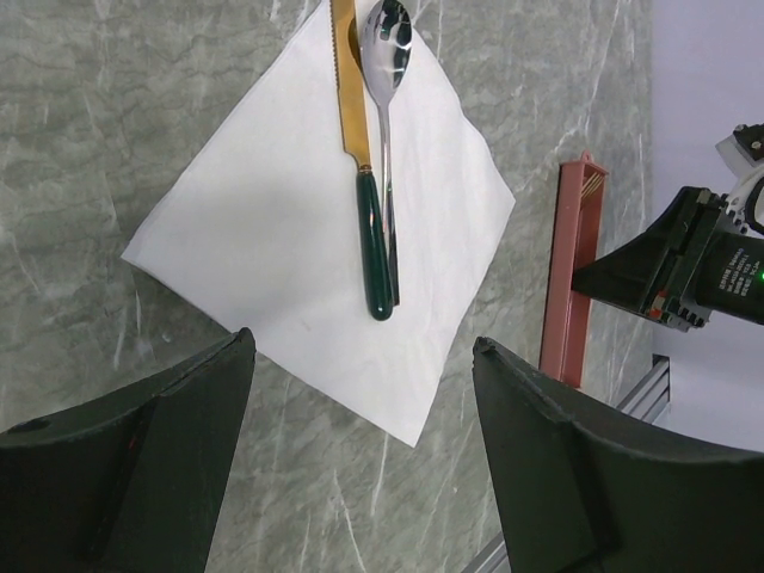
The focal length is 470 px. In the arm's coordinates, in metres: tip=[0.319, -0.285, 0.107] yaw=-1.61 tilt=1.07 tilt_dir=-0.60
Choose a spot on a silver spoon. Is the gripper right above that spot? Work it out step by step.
Silver spoon: at (388, 54)
Going straight down, the gripper lands at: (230, 320)
Error right in the picture ≈ 0.078 m
Error up in the picture ≈ 0.138 m
Picture right, in the arm's axes = (cos(yaw), sin(yaw)) = (cos(-1.61), sin(-1.61)) = (-0.039, -0.999)
Picture up, in the arm's axes = (-sin(yaw), cos(yaw)) = (0.999, -0.039)
Move = error right * picture right + error up * picture up = 0.078 * (-0.039, -0.999) + 0.138 * (0.999, -0.039) = (0.135, -0.083) m
New position = tip + move = (0.319, -0.285) + (0.135, -0.083) = (0.454, -0.368) m
Distance to move = sqrt(0.135^2 + (-0.083)^2) = 0.158 m
Lined up (within 0.02 m)? 0.158 >= 0.02, so no
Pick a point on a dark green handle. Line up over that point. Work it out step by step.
Dark green handle: at (373, 239)
Going straight down, the gripper lands at: (230, 320)
Error right in the picture ≈ 0.078 m
Error up in the picture ≈ 0.040 m
Picture right, in the arm's axes = (cos(yaw), sin(yaw)) = (cos(-1.61), sin(-1.61)) = (-0.039, -0.999)
Picture up, in the arm's axes = (-sin(yaw), cos(yaw)) = (0.999, -0.039)
Move = error right * picture right + error up * picture up = 0.078 * (-0.039, -0.999) + 0.040 * (0.999, -0.039) = (0.037, -0.079) m
New position = tip + move = (0.319, -0.285) + (0.037, -0.079) = (0.356, -0.364) m
Distance to move = sqrt(0.037^2 + (-0.079)^2) = 0.087 m
Lined up before moving (within 0.02 m)? 0.087 >= 0.02, so no
